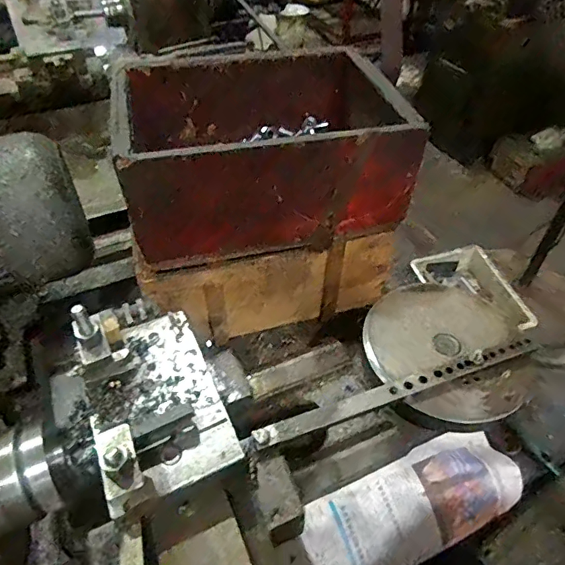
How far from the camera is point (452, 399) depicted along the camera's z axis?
1.659 ft

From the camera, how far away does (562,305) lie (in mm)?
1697

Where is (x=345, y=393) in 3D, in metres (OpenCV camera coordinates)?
(0.074, 0.129, 0.555)

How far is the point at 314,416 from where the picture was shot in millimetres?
475

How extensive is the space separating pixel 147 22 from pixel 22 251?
0.780 meters

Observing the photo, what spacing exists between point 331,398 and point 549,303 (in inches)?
58.06

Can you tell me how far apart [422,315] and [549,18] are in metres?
2.159

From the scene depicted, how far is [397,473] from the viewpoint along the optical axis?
0.551 metres

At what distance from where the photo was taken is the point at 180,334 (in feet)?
1.605

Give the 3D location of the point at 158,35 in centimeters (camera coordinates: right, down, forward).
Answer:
(-29.1, -58.0, 111.6)

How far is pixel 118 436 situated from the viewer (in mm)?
372

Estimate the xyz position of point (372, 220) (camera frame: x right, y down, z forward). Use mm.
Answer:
(118, -81, 625)

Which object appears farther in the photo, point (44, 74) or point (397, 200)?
point (44, 74)

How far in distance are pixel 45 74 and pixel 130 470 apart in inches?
37.67

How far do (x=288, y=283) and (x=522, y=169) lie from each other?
1932 millimetres

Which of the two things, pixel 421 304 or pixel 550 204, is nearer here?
pixel 421 304

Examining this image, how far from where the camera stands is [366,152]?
1.796ft

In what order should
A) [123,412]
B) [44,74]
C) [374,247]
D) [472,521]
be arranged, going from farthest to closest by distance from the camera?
[44,74], [374,247], [472,521], [123,412]

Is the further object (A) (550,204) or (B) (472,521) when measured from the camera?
(A) (550,204)

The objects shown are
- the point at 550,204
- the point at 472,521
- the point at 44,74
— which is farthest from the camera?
the point at 550,204

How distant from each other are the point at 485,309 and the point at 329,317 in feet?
0.797

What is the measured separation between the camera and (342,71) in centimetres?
72.6

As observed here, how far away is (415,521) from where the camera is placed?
0.532m
